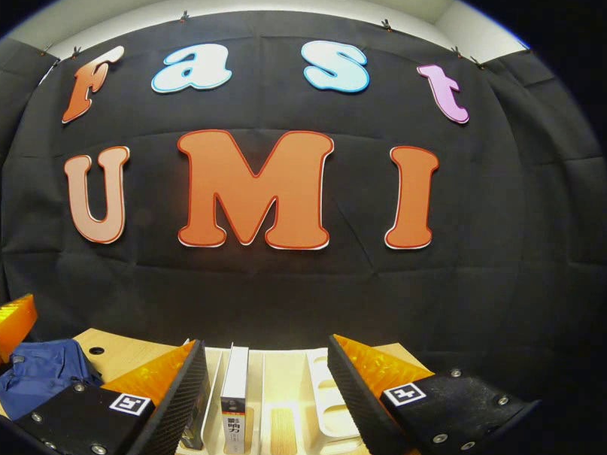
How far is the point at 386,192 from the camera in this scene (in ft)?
1.973

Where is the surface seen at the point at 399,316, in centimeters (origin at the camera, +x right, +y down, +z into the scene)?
(31.7, 30.9, 67.7)

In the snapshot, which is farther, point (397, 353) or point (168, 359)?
point (397, 353)

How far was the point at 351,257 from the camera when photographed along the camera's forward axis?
0.609m

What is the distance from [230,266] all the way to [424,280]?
570 millimetres

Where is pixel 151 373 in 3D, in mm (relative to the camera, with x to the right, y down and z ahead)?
(-70, 82, 81)

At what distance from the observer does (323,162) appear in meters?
0.559

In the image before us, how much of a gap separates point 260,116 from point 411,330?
86.6cm

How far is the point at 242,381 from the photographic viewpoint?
9.94 inches

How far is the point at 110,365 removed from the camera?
40.3 centimetres

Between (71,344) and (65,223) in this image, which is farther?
(65,223)

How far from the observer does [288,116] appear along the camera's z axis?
560 millimetres

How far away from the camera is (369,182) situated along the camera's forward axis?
59.1 centimetres

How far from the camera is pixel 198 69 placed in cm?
54.6

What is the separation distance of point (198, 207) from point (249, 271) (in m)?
0.217

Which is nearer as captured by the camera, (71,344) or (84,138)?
(71,344)

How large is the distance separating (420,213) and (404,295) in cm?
27.0
